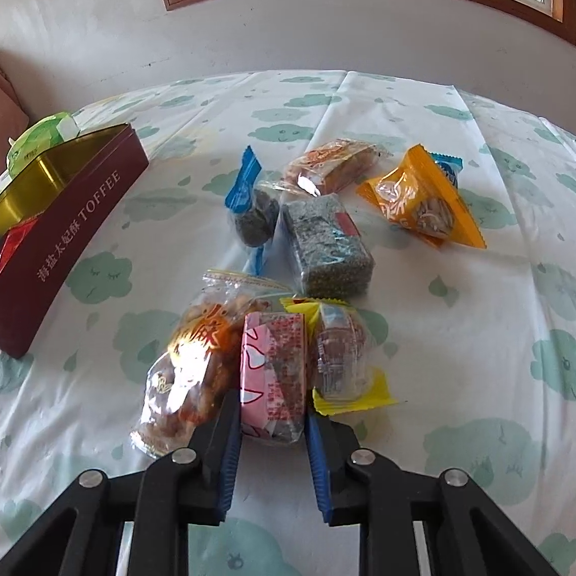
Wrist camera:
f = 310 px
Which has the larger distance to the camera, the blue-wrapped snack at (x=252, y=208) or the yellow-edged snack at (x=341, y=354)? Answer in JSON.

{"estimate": "blue-wrapped snack"}

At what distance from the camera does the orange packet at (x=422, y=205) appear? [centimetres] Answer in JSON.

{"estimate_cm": 15.0}

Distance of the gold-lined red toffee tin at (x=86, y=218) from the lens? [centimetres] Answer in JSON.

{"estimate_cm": 21.5}

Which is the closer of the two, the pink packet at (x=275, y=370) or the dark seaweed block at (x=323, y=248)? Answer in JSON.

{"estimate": "pink packet"}

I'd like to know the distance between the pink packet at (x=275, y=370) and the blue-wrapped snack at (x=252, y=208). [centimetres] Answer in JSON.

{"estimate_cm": 7.4}

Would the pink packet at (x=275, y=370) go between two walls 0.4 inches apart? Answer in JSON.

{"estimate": false}

